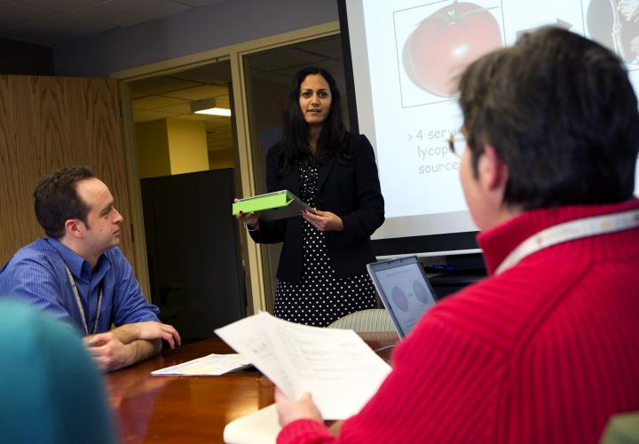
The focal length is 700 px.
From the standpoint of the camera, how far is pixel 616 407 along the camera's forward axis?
62 cm

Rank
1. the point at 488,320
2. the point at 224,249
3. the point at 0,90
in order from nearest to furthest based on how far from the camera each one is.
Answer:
the point at 488,320, the point at 0,90, the point at 224,249

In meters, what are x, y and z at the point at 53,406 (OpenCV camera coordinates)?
(-0.12, 0.09, 0.32)

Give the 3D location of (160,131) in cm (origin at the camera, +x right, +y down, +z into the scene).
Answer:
(-192, -109, 840)

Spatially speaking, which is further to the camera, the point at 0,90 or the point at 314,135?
the point at 0,90

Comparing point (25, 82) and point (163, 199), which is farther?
point (163, 199)

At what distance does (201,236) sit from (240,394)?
5.14 m

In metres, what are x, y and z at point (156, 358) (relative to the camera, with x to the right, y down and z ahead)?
(-0.45, 0.38, 1.94)

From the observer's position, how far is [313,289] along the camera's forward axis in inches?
99.0

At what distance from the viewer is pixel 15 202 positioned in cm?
439

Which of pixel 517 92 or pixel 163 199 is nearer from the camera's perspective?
pixel 517 92

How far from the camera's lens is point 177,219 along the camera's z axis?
258 inches

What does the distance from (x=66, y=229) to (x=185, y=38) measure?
290 centimetres

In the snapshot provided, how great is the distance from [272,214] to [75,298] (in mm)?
694

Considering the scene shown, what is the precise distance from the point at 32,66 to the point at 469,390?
519cm

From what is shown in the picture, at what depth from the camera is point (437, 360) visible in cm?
66

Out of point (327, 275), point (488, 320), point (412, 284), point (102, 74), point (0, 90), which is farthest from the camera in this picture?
point (102, 74)

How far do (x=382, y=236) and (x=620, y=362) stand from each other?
265 centimetres

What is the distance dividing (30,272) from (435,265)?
1902 millimetres

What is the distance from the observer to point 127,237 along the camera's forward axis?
493 cm

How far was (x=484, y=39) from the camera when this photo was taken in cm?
303

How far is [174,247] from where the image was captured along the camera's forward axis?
656cm

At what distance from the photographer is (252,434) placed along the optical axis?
41.5 inches
